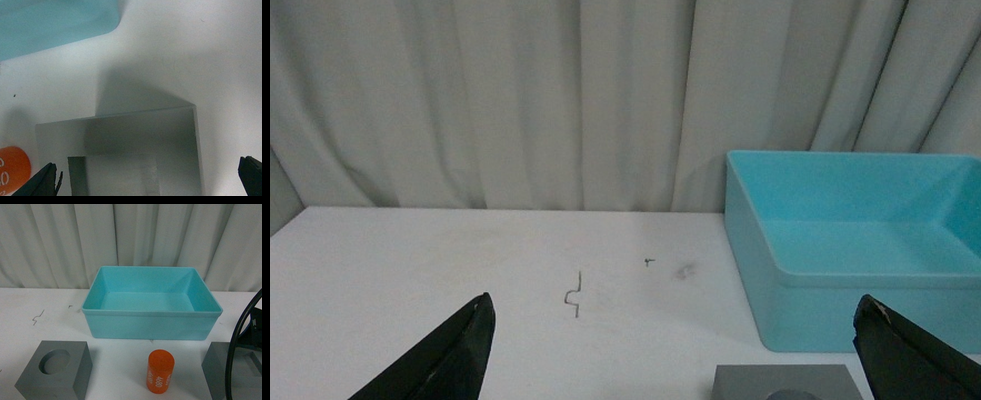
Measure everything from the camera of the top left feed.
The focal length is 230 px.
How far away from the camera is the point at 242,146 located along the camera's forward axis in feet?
0.56

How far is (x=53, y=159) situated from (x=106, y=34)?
0.397ft

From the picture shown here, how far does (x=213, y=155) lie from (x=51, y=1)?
0.505ft

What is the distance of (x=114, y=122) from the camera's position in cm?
11.7

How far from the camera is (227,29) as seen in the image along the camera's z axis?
0.18m

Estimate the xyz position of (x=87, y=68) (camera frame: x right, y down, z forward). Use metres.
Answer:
(-0.040, -0.027, 0.208)

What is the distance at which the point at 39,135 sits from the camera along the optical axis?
0.425ft

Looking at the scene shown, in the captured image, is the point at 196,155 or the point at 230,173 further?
the point at 230,173

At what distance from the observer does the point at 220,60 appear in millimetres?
177

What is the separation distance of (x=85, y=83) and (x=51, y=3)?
0.317 ft

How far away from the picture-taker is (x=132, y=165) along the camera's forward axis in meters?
0.13

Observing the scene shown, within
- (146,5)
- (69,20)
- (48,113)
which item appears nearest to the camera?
(69,20)

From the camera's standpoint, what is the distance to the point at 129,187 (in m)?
0.13

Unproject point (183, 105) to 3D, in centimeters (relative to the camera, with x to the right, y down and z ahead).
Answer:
(4.2, 0.6, 18.4)

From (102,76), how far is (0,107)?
0.405 ft

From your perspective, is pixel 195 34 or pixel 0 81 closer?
pixel 195 34

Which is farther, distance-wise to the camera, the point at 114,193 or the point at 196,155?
the point at 114,193

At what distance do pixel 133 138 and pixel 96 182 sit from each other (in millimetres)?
43

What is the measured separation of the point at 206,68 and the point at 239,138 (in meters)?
0.06

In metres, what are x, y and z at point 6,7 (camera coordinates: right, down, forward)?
(-0.062, -0.045, 0.113)

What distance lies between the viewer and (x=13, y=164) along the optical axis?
0.20 metres

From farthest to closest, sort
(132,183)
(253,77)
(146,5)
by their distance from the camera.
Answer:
(146,5) → (253,77) → (132,183)

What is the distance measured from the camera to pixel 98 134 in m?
0.12
